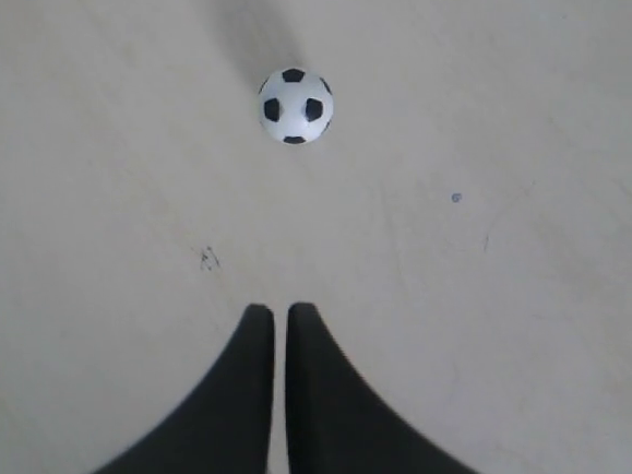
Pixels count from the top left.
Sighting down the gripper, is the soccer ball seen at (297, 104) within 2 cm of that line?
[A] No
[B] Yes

A

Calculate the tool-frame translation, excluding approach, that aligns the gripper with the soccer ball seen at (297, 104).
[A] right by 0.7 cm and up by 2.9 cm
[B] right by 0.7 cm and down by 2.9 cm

A

